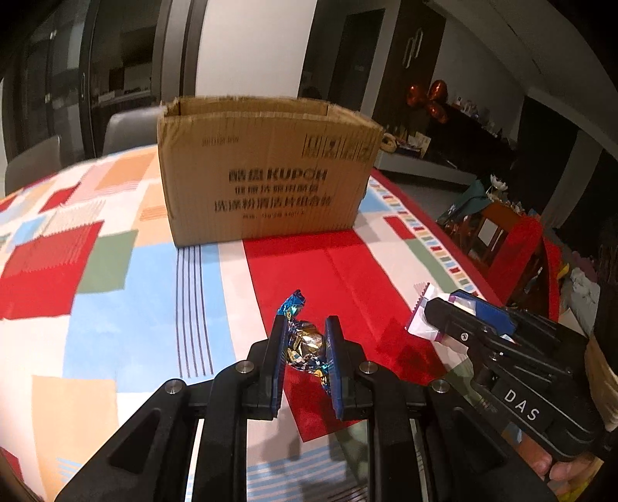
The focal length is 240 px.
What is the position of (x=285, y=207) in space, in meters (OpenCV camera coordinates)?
(-0.023, -0.062, 0.259)

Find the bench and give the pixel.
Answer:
(96, 328)

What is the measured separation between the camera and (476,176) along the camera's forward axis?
2670 mm

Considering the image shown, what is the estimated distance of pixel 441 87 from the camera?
1.807 m

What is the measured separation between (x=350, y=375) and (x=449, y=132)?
10.967ft

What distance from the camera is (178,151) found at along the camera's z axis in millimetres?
169

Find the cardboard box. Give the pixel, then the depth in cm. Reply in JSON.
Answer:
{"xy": [267, 173], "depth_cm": 22.0}

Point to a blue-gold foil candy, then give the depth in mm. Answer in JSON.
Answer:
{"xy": [303, 343], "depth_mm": 115}

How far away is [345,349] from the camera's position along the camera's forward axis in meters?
0.089

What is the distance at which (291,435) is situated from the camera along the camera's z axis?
0.459 feet

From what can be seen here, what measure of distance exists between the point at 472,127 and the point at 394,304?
355.5 cm

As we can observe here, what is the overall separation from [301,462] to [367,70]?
304.0 cm

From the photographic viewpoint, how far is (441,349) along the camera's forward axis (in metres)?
0.210

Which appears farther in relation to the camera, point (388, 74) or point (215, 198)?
point (388, 74)

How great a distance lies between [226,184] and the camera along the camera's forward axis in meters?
0.212

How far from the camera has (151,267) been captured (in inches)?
8.77

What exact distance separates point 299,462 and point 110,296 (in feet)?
0.765

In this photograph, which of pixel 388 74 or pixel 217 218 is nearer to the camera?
pixel 217 218

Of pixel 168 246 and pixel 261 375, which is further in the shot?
pixel 168 246

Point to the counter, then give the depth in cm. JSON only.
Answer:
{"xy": [115, 309], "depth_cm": 17.7}

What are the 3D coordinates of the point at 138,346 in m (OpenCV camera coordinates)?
(-0.146, 0.073, 0.160)
